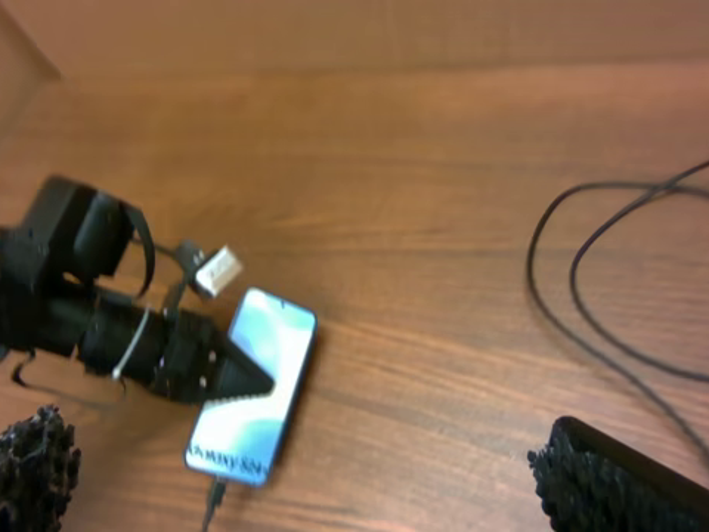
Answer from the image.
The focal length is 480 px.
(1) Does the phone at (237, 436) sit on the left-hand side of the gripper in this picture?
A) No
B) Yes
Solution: B
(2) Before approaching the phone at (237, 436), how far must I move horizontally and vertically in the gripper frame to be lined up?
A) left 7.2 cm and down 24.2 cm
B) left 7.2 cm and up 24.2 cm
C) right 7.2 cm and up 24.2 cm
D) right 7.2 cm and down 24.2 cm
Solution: A
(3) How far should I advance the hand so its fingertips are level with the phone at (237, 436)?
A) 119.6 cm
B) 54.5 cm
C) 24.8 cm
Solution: C
